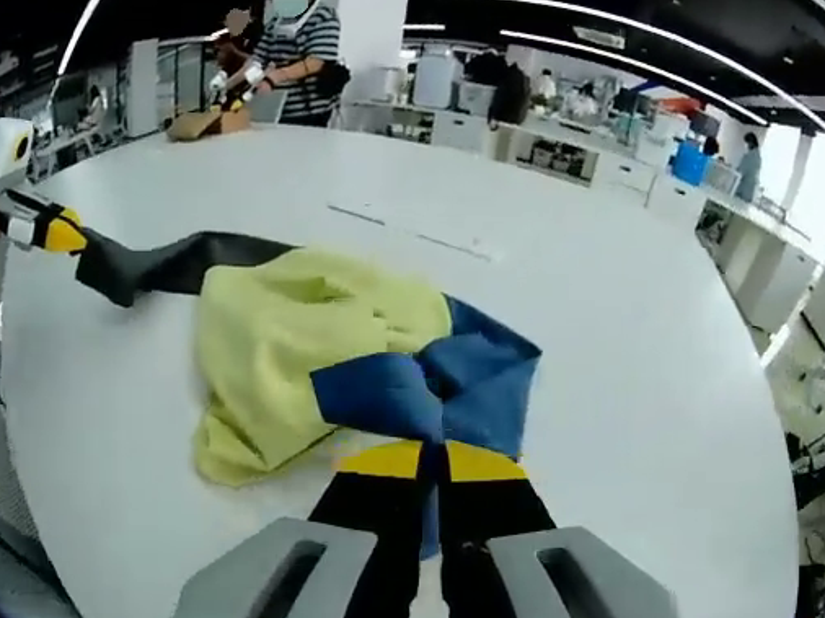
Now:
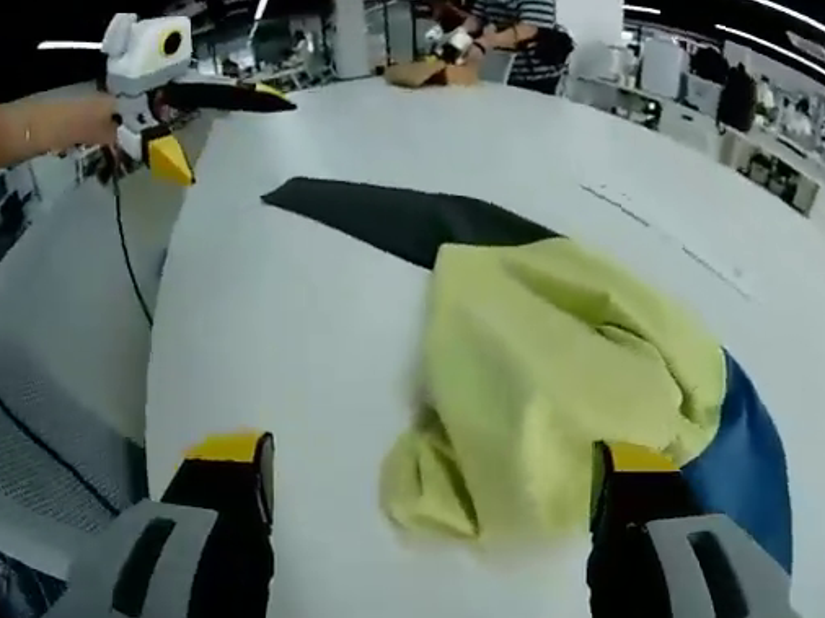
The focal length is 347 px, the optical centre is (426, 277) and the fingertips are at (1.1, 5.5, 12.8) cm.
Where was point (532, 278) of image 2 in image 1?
[269, 280]
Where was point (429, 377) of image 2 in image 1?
[205, 370]
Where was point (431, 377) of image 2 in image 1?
[206, 370]
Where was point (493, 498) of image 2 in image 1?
[259, 426]
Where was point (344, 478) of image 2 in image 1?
[164, 459]
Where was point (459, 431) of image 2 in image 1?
[226, 393]
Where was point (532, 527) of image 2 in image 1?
[292, 434]
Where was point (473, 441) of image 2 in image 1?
[234, 392]
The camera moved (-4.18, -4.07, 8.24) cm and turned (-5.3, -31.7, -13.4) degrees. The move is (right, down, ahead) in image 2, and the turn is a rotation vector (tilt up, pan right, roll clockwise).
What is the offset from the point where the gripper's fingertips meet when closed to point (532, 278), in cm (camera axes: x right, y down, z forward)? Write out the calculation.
In image 1: (269, 280)
Lens distortion: too large to triangulate
Depth: about 27.4 cm
Right of the camera: about 8.6 cm
Down from the camera: about 0.0 cm
From the fingertips = (right, down, depth) - fingertips = (8.6, 0.0, 27.4) - (1.1, 5.5, 12.8) = (7.5, -5.5, 14.6) cm
Between the fingers? no
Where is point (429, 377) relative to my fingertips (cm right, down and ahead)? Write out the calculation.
In image 1: (205, 370)
Lens distortion: large, but it mostly cancels out here
Corrected for the turn = (205, 370) rotated by (5.3, 31.7, 13.4) degrees = (412, 300)
Parallax in y = 300 - 377 = -77 px
Pixels from centre = 300 - 277 = 23 px
Depth = (focal length * move down - pixels from centre * move ahead) / parallax = (347 * (-4.07) - 23 * 8.24) / (-77) = (-1412.29 - 189.52) / (-77) = -1601.81 / (-77) = 20.8 cm
Right of the camera: about 0.2 cm
Down from the camera: about 6.2 cm
From the fingertips = (right, down, depth) - fingertips = (0.2, 6.2, 20.8) - (1.1, 5.5, 12.8) = (-0.9, 0.7, 8.0) cm
Between the fingers? no
